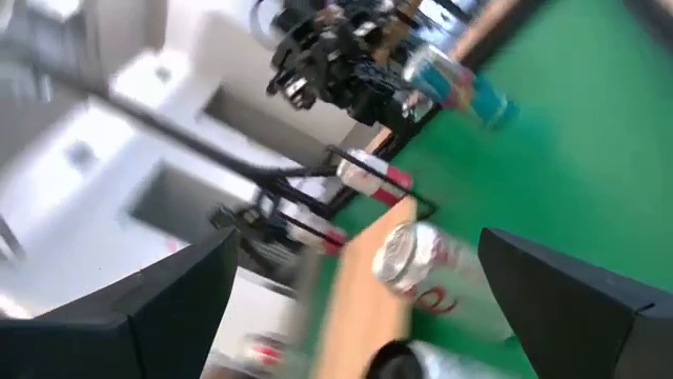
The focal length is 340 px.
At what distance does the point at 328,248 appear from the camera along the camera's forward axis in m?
0.756

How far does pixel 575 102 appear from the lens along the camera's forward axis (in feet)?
1.149

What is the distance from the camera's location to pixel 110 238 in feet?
10.220

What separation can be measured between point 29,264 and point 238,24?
3.045 meters

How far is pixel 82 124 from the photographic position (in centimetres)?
323.5

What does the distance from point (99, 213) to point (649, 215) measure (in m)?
3.791

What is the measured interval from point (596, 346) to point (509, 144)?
1.300 ft

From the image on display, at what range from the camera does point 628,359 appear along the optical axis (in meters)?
0.061

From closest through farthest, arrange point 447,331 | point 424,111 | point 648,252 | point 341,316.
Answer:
point 648,252 → point 447,331 → point 341,316 → point 424,111

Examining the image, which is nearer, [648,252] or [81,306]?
[81,306]

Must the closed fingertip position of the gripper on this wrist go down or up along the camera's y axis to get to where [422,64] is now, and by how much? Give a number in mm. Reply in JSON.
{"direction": "up", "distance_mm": 171}

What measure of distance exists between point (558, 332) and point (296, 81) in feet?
1.629

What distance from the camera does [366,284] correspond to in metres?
0.485

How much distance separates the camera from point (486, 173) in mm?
433

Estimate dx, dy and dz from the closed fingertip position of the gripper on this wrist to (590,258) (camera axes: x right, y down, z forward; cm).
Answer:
(18.6, 3.4, 15.3)

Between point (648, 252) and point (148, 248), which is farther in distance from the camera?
point (148, 248)

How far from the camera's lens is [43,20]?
6.460 feet

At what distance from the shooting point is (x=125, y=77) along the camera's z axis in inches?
155.99

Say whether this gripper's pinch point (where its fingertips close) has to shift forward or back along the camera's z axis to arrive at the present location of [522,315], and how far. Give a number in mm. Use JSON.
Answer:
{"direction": "back", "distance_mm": 21}

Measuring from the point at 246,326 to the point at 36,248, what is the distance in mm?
1898

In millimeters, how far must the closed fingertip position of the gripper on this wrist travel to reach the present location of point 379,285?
362

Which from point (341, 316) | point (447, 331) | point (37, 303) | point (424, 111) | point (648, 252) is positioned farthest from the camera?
point (37, 303)

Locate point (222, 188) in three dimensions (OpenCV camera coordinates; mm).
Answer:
(-1203, -18, 3648)

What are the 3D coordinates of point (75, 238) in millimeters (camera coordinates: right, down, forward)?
(-2308, 423, 3012)

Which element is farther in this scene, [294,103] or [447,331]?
[294,103]

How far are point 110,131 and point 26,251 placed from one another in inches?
49.29

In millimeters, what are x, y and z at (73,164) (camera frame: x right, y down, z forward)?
(-2400, -237, 3107)
